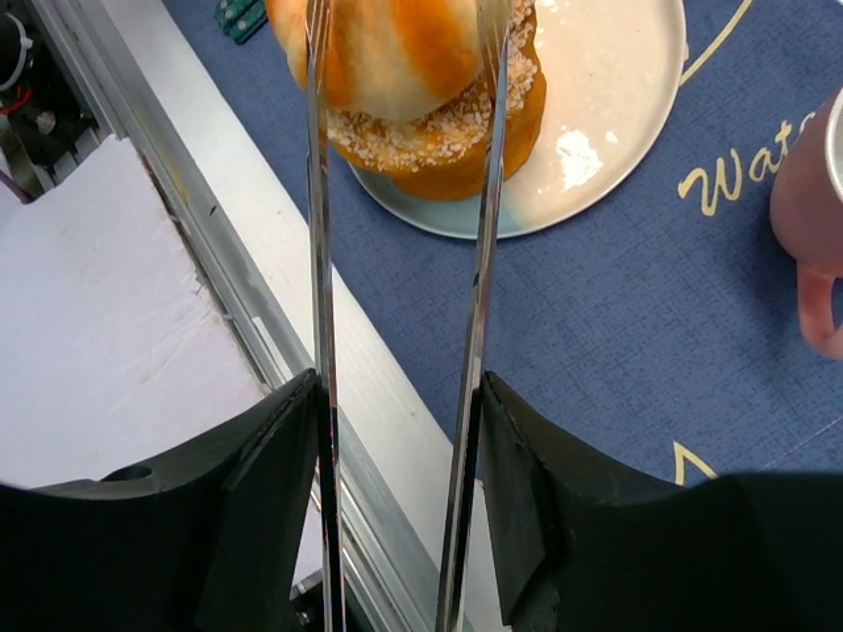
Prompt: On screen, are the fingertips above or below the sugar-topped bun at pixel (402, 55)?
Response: Below

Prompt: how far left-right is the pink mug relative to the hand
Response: Right: 153 mm

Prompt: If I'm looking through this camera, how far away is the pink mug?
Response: About 194 mm

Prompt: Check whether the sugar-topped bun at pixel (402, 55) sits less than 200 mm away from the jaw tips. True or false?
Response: True

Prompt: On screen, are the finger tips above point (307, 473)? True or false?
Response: True

